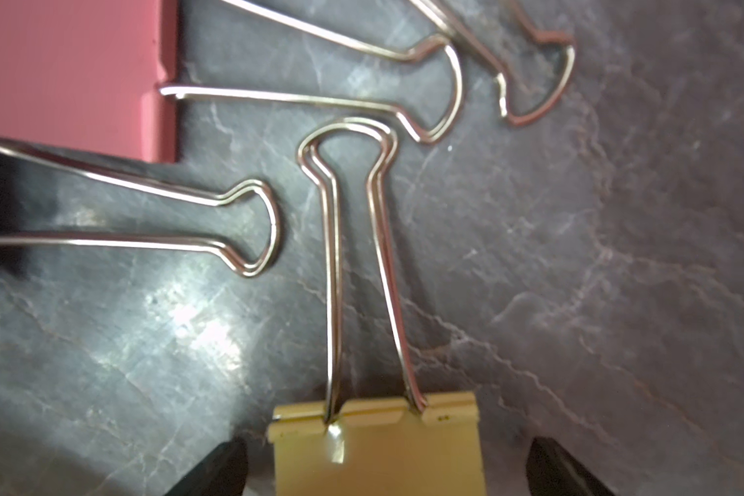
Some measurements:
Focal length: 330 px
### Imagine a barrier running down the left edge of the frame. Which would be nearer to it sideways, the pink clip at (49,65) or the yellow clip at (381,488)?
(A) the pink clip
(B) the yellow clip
A

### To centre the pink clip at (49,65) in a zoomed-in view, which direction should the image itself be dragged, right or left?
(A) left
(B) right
B

